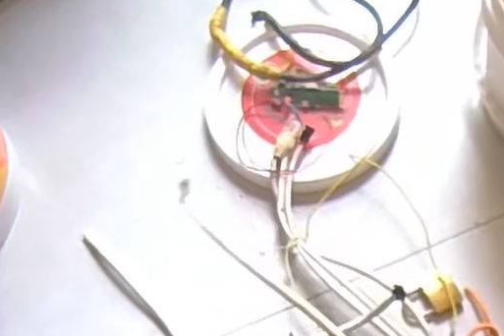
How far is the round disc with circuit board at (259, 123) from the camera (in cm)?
87.9
